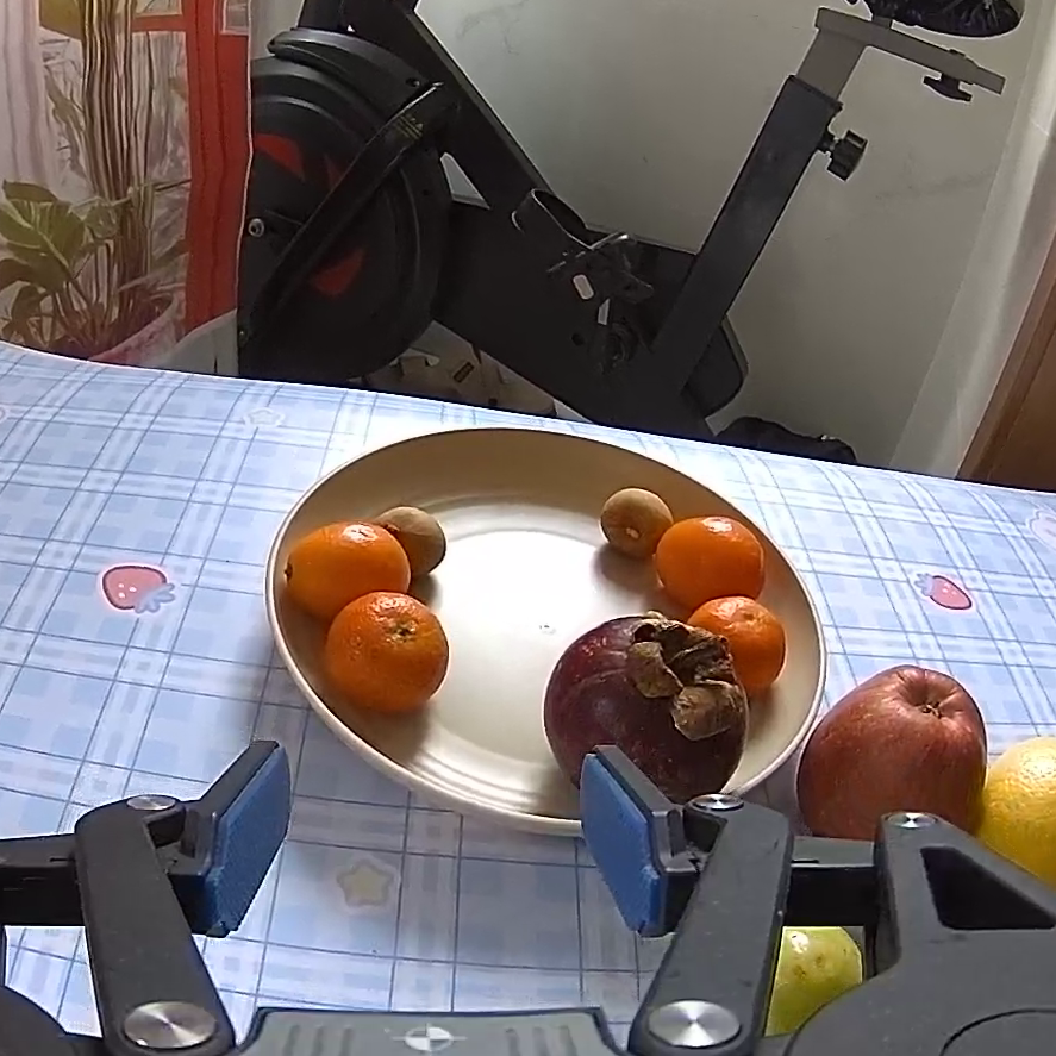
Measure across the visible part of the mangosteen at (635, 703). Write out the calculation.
Real span ≈ 5.7 cm
Edges: (546, 690), (746, 720)
Span in pixels = sqrt((746 - 546)^2 + (720 - 690)^2) = 202 px
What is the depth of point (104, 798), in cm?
24.6
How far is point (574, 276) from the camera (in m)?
0.803
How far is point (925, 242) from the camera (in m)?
1.020
